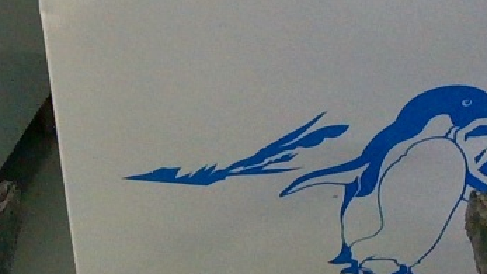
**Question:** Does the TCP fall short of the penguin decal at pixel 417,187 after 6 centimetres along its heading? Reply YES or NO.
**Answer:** YES

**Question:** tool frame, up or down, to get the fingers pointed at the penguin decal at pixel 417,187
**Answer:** down

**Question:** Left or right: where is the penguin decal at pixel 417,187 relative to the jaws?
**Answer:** right

